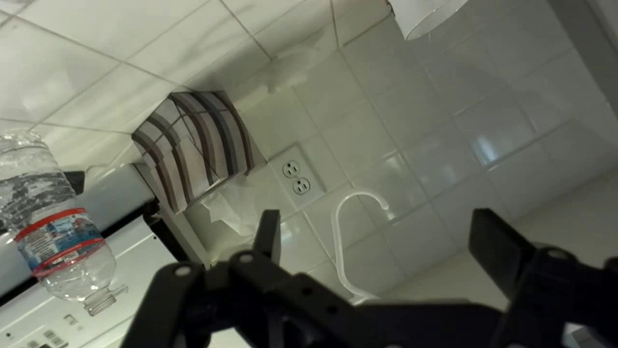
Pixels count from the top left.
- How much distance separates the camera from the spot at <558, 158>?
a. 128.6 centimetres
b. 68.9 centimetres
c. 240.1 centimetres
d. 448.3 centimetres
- b
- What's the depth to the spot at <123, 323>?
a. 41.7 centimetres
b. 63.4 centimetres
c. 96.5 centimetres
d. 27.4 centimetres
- b
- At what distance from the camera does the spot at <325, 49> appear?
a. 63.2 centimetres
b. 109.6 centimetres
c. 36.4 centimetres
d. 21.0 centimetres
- a
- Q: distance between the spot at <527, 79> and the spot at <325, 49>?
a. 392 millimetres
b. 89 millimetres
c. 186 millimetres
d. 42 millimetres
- a
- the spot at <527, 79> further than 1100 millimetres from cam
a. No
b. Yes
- a
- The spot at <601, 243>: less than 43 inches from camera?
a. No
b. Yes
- b
